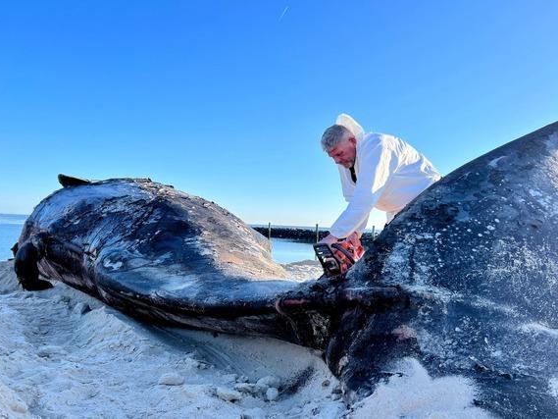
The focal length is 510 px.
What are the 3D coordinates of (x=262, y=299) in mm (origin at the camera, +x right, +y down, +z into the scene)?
(-91, 492, 2786)

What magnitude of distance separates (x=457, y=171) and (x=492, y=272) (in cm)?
65

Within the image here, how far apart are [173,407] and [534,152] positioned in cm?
224

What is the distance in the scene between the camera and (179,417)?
2.27 meters

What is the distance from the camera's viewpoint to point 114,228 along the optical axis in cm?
467

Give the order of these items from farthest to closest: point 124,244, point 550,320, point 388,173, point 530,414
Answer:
point 124,244 > point 388,173 > point 550,320 > point 530,414

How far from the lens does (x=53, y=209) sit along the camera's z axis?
5.82 meters

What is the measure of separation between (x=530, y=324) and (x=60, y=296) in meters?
4.30

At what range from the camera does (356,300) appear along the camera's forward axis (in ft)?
7.46

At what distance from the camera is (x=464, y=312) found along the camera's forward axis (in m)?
2.02

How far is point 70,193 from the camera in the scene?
19.4ft

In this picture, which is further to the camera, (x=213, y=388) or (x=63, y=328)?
(x=63, y=328)

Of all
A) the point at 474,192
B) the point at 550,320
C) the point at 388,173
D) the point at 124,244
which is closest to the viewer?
the point at 550,320

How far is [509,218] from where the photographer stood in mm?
2367

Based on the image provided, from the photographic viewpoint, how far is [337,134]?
3.74 meters

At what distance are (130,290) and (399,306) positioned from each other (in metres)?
2.09

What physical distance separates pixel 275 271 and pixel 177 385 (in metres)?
1.90

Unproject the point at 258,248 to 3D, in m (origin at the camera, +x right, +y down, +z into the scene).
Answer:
(-0.20, 0.38, 4.95)

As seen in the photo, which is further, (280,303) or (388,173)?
(388,173)

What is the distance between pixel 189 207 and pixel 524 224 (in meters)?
3.26

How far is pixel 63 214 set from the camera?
553cm

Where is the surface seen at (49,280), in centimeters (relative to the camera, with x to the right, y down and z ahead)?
(-254, 78, 571)

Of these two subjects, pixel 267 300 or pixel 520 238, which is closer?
pixel 520 238
